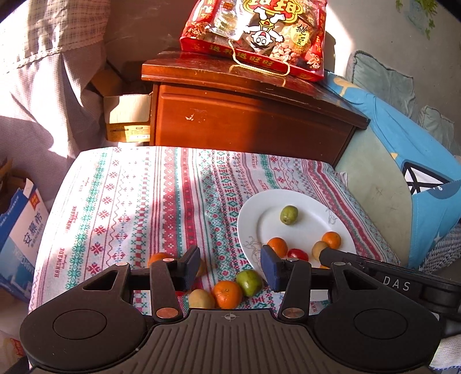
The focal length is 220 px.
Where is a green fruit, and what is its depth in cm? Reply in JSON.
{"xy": [248, 279], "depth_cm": 22.8}
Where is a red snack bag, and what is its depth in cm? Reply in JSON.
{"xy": [276, 35], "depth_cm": 42.2}
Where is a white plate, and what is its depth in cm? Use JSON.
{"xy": [258, 222], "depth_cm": 31.6}
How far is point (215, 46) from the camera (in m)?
0.45
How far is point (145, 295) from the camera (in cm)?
20.7
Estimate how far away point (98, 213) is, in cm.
26.2
